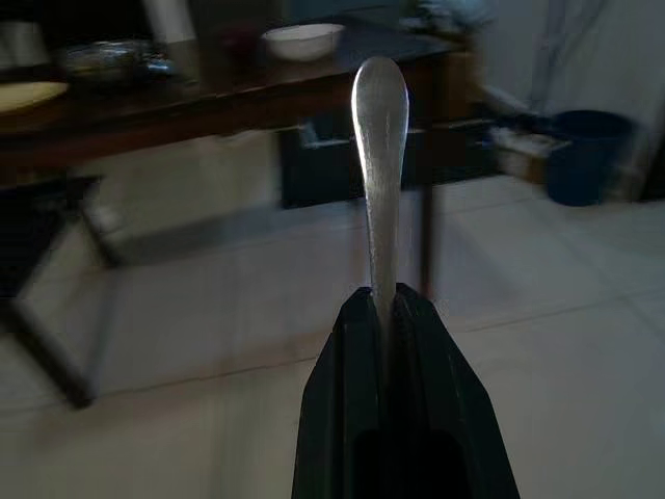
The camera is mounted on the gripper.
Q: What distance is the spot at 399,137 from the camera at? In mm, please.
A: Roughly 110 mm.
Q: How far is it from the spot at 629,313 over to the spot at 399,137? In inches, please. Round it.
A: Roughly 48 in.
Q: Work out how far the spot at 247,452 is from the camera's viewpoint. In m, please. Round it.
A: Roughly 0.88 m.
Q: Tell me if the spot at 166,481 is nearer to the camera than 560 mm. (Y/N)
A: N.
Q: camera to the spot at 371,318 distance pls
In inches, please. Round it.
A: Roughly 4 in.
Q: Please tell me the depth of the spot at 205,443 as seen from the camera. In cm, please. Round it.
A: Roughly 90 cm.
